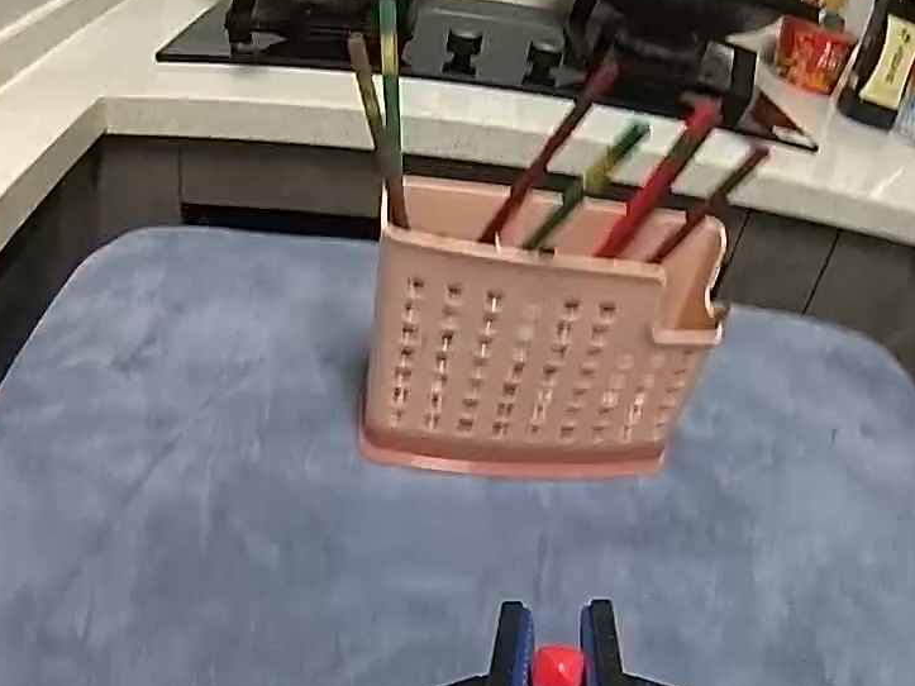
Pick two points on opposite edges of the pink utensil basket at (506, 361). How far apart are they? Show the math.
Real size ≈ 17.7 cm
Edges: (374, 318), (706, 354)
Size in the image = √((706 − 374)² + (354 − 318)²) = 334 px
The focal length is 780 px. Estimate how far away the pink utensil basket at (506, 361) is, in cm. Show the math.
Depth = focal length × real size / size in the image = 780 × 17.7 / 334 = 41.3 cm
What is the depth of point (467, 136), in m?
0.69
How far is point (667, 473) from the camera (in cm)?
47.7
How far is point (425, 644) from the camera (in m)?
0.35
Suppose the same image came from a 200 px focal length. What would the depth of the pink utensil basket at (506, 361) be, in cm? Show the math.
Depth = focal length × real size / size in the image = 200 × 17.7 / 334 = 10.6 cm
